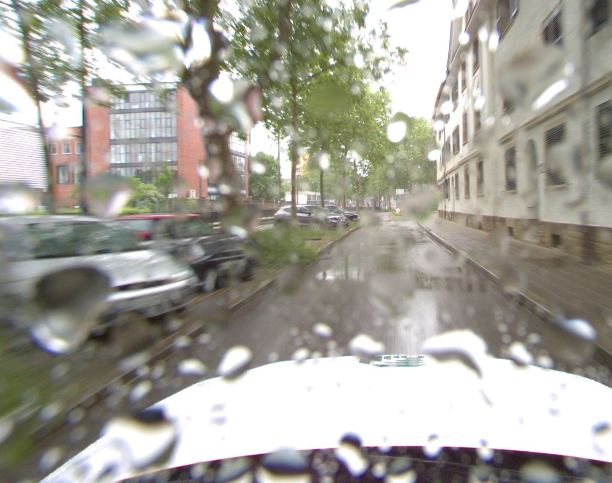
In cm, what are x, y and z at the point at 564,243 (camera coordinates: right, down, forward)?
(655, 9, 907)

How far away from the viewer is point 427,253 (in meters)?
12.0

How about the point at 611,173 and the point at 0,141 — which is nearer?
the point at 611,173

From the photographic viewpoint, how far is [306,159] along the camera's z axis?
3225 centimetres

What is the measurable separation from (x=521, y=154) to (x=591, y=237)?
17.5 ft

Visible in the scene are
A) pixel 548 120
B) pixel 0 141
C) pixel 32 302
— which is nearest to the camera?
pixel 32 302

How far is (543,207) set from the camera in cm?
1042

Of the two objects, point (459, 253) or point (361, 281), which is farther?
point (459, 253)

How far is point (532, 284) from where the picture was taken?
641 centimetres

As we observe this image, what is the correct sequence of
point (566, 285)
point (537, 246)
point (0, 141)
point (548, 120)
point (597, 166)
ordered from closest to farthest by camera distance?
point (566, 285) → point (597, 166) → point (548, 120) → point (537, 246) → point (0, 141)

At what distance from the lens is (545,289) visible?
596cm

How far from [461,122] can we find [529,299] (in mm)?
18803

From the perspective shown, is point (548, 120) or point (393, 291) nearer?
point (393, 291)

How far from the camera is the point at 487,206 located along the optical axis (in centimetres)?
1639

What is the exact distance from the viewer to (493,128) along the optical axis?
15.0 meters

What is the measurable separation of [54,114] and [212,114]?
1211 cm

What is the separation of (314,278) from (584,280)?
5666 mm

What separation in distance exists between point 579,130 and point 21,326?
410 inches

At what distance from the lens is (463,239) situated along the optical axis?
47.8 feet

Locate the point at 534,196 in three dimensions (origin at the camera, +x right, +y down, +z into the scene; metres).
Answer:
(7.52, -1.42, 11.85)

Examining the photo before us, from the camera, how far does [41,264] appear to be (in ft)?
18.2

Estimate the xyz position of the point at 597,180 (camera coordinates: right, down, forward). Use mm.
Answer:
(6185, -1239, 7332)

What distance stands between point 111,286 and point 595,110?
9071 mm
